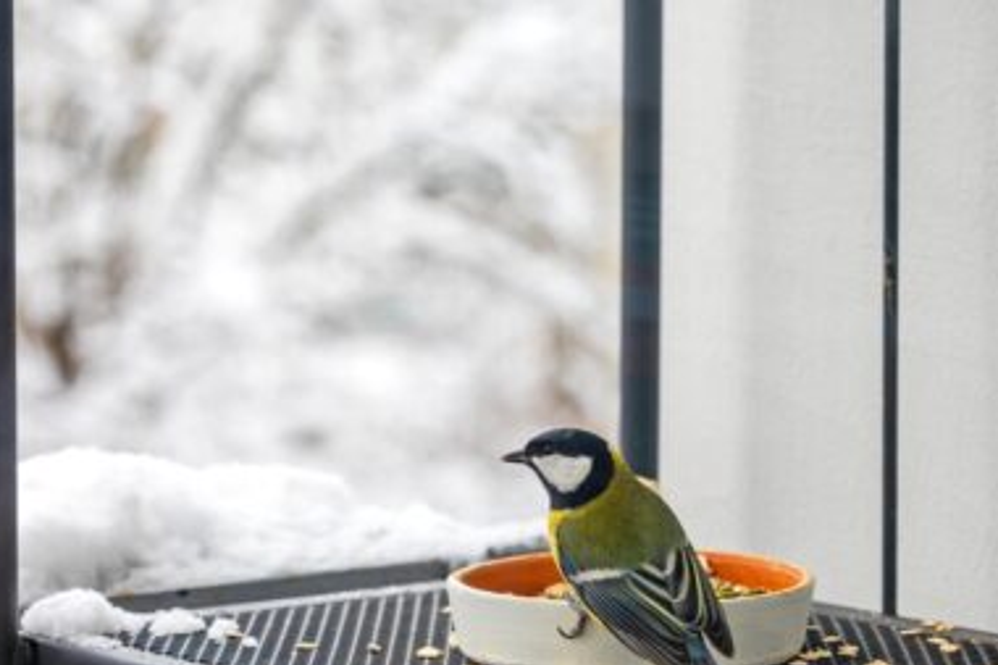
Input: Does pixel (516, 621) lie farther from the camera than pixel (59, 132)?
Output: no
Input: I'm checking: the white ceramic bowl further than 2 metres from the camera?
Output: no
Input: is the great tit bird further away than 0.53 metres from cam
Output: yes
Input: How far is pixel (313, 563) from where the picture was taken?
Output: 1.47 metres
